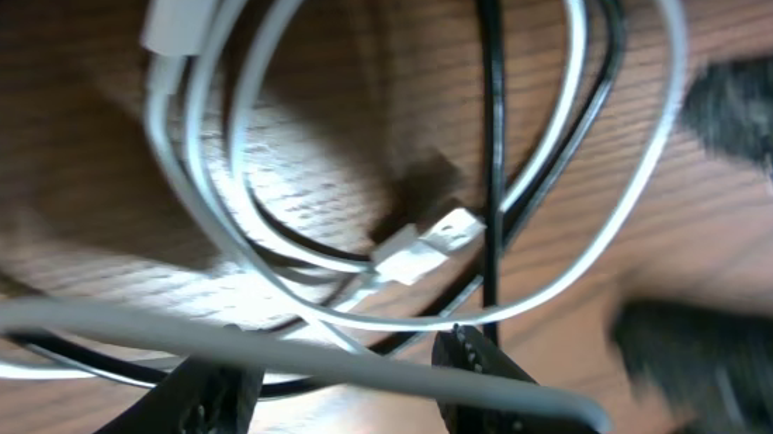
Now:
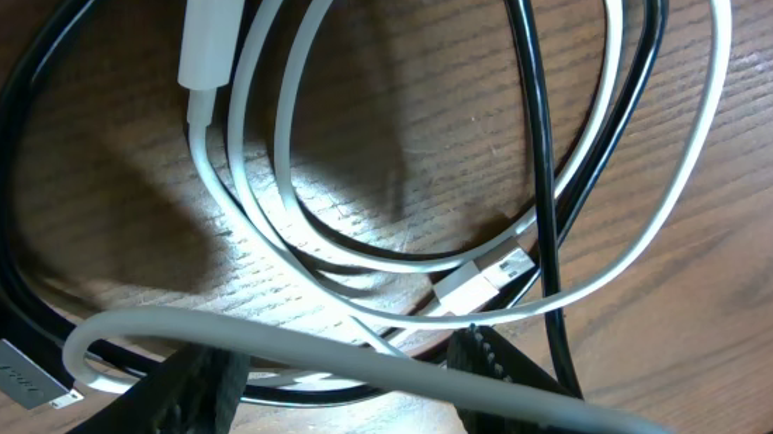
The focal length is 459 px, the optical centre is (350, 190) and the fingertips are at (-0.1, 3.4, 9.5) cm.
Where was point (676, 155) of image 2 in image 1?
[612, 186]
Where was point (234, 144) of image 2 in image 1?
[192, 121]
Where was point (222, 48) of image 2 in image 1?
[195, 15]
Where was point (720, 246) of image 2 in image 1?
[634, 275]
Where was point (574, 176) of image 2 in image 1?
[521, 195]
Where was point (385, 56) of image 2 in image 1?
[354, 52]
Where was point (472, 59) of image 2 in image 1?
[440, 68]
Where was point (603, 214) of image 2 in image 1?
[539, 234]
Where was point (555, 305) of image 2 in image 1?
[489, 316]
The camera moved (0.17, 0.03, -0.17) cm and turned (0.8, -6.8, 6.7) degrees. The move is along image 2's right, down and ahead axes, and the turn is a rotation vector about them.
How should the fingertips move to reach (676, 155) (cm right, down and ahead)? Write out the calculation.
In image 1: (612, 186)
Lens distortion: small
Without the rotation = (612, 186) rotated by (-0.8, 6.8, -6.7) degrees = (687, 156)
Parallax in x = 687 - 676 = 11 px
Pixels from centre = 687 - 350 = 337 px
Depth = (focal length * move right - pixels from centre * move ahead) / parallax = (459 * 0.17 - 337 * (-0.17)) / 11 = (78.03 - (-57.29)) / 11 = 135.32 / 11 = 12.3 cm
Right of the camera: about 8.9 cm
Down from the camera: about -1.0 cm
Offset = (right, down, depth) - fingertips = (8.9, -1.0, 12.3) - (-0.1, 3.4, 9.5) = (9.0, -4.4, 2.8) cm
Would closing now pinch that exact spot? no
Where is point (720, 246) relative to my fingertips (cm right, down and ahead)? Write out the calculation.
In image 1: (634, 275)
Lens distortion: small
Without the rotation = (634, 275) rotated by (-0.8, 6.8, -6.7) degrees = (726, 249)
Parallax in x = 726 - 720 = 6 px, too small to triangulate
Estimated depth: about 15.8 cm
Right of the camera: about 12.9 cm
Down from the camera: about 2.0 cm
Offset = (right, down, depth) - fingertips = (12.9, 2.0, 15.8) - (-0.1, 3.4, 9.5) = (13.0, -1.4, 6.3) cm
Would closing now pinch that exact spot? no
